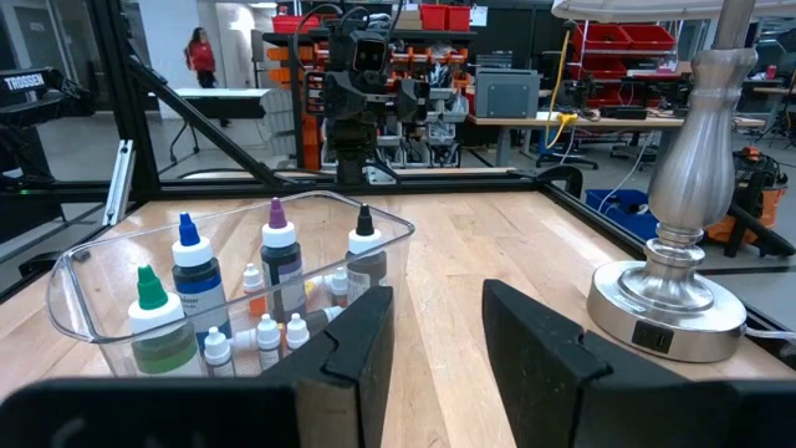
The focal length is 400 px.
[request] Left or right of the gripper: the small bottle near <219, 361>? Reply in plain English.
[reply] For alignment with the small bottle near <219, 361>, the direction of travel is left.
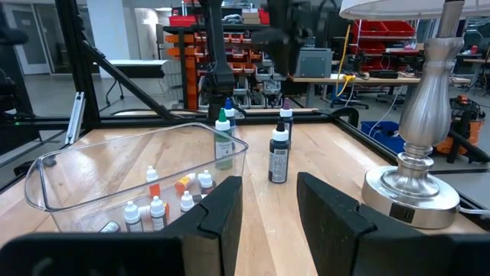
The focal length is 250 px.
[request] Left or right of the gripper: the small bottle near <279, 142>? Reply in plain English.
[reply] For alignment with the small bottle near <279, 142>, the direction of travel is right.
